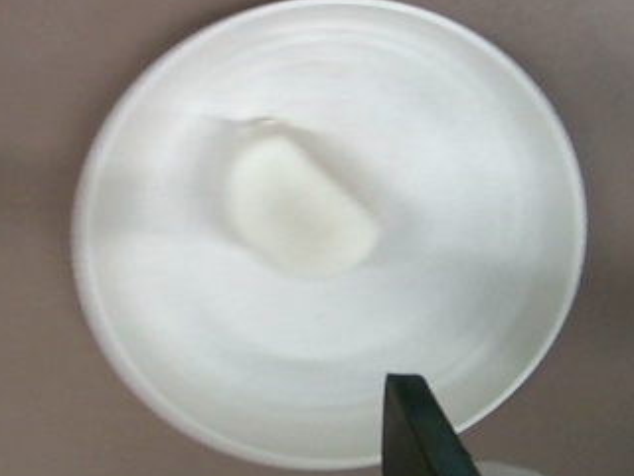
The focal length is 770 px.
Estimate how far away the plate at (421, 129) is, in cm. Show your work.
Actual size ≈ 20.3 cm
Edge pixels: (89, 325), (566, 134)
Size in pixels = sqrt((566 - 89)^2 + (325 - 134)^2) = 514 px
Distance from the camera = focal length * actual size / size in pixels = 770 * 20.3 / 514 = 30.4 cm
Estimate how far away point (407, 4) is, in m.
0.30
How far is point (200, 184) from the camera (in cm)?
32.1
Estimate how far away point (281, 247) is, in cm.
32.1
